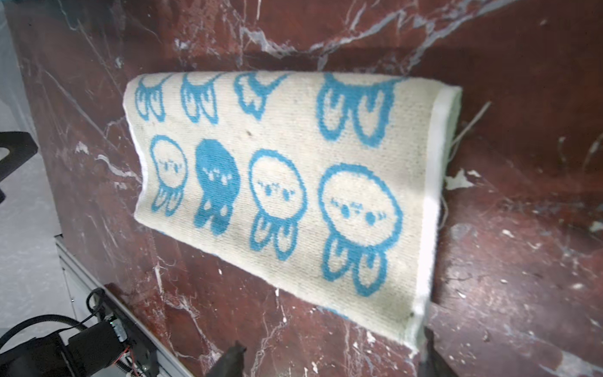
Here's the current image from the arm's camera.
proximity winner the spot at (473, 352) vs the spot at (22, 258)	The spot at (473, 352).
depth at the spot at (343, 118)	13.3 centimeters.
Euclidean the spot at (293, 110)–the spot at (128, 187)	29.8 centimeters.
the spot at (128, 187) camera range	36.8 centimeters.
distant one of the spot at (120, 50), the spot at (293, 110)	The spot at (120, 50).
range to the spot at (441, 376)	7.2 centimeters.
